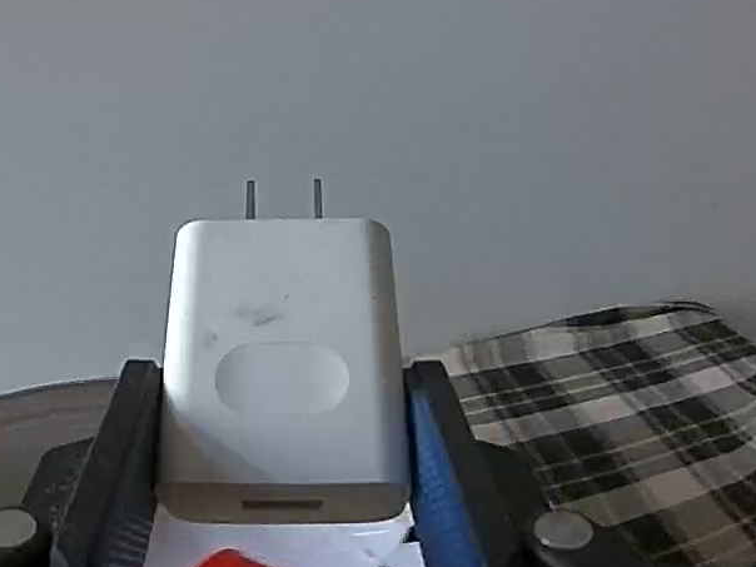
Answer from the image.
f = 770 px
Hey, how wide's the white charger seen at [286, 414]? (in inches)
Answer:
around 1.4in
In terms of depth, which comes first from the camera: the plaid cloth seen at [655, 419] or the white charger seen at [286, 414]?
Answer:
the white charger
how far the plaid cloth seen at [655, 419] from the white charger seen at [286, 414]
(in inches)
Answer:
around 12.0in
